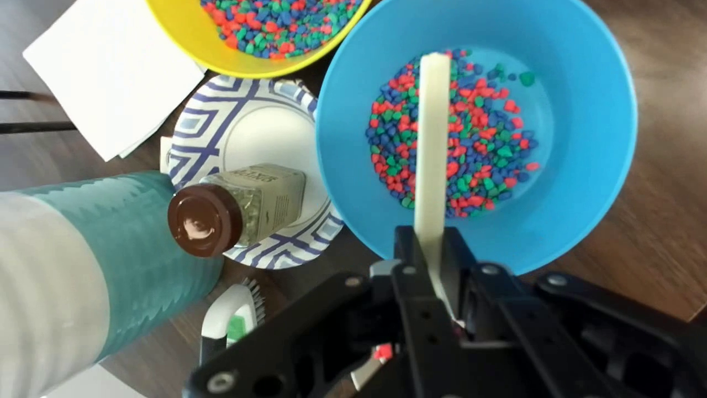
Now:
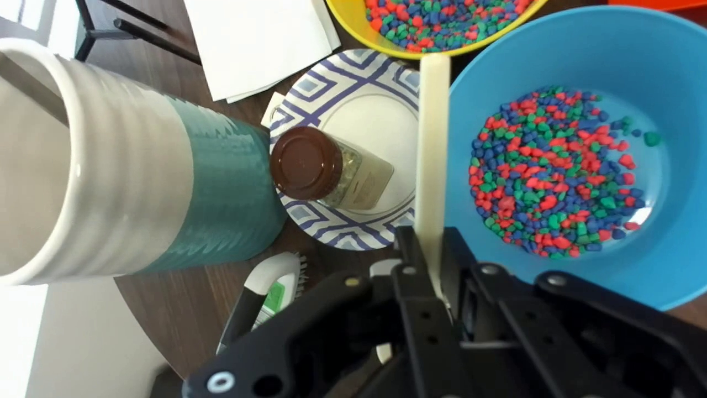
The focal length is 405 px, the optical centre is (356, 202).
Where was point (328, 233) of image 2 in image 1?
[263, 259]
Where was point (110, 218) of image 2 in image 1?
[24, 352]
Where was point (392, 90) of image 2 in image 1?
[274, 101]
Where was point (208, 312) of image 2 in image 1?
[187, 356]
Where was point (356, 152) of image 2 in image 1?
[252, 187]
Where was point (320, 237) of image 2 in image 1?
[258, 265]
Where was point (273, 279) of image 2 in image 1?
[229, 315]
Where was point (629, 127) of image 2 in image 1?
[504, 74]
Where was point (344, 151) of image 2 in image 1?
[239, 192]
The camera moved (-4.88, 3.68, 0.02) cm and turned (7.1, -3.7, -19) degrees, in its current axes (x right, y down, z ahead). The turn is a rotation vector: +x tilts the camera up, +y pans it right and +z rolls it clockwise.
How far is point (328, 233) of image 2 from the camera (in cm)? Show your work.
Same point in image 1: (263, 259)
Lens distortion: small
With the camera's turn undone = (263, 259) rotated by (-7.1, 3.7, 19) degrees = (266, 280)
Disparity in x = 266 − 328 = -62 px
Pixels from centre = 266 − 356 = -90 px
Depth = (focal length × move right − pixels from centre × move ahead) ÷ disparity = (405 × (-4.88) − (-90) × 0.02) ÷ (-62) = (-1976.4 − (-1.8)) ÷ (-62) = -1974.6 ÷ (-62) = 31.8 cm
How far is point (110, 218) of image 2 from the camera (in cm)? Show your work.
Same point in image 1: (24, 352)
Lens distortion: small
With the camera's turn undone = (24, 352) rotated by (-7.1, 3.7, 19) degrees = (17, 288)
Disparity in x = 17 − 110 = -93 px
Pixels from centre = 17 − 356 = -339 px
Depth = (focal length × move right − pixels from centre × move ahead) ÷ disparity = (405 × (-4.88) − (-339) × 0.02) ÷ (-93) = (-1976.4 − (-6.78)) ÷ (-93) = -1969.62 ÷ (-93) = 21.2 cm
